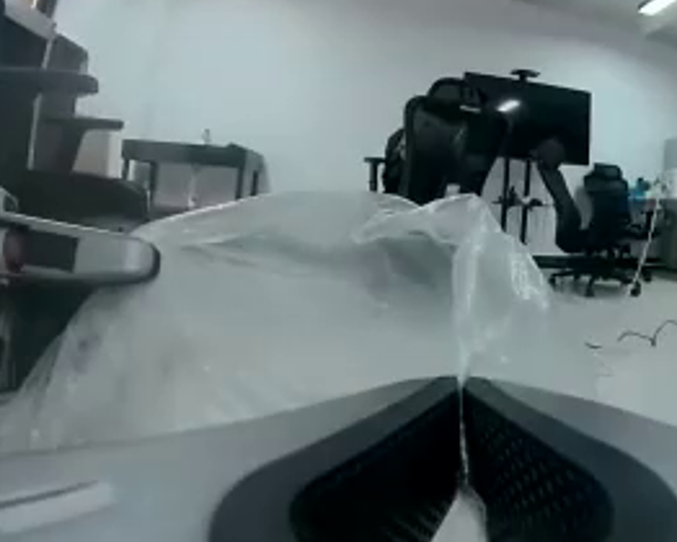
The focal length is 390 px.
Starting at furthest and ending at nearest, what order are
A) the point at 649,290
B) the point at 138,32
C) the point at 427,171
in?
the point at 138,32, the point at 649,290, the point at 427,171

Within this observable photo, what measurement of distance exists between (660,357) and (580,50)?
3.467 metres

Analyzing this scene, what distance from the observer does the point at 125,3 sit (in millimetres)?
2963

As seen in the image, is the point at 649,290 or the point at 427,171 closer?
the point at 427,171

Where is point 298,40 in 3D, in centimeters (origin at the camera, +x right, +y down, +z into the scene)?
(-46.2, -202.8, 321.2)

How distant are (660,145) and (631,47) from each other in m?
1.189

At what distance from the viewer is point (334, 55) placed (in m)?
3.213

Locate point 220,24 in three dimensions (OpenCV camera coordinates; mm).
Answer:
(-1198, -2153, 3222)

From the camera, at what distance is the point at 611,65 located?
118.17 inches

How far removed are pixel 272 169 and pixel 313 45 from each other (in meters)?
1.173

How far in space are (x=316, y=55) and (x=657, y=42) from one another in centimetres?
385.7

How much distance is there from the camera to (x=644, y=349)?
1217 mm

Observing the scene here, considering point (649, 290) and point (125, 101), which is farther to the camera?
point (125, 101)

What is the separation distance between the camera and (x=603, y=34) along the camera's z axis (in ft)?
9.716

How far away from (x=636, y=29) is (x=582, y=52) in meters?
0.908

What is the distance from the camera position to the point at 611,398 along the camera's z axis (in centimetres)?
91.5

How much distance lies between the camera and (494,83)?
2.759 meters

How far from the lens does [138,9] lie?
9.866 ft

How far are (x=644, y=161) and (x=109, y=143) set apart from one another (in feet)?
16.650

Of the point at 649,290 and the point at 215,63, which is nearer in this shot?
the point at 649,290

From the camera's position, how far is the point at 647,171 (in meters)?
3.118

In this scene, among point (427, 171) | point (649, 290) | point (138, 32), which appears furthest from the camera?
point (138, 32)

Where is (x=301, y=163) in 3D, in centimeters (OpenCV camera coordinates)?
(-34.6, -90.8, 336.7)
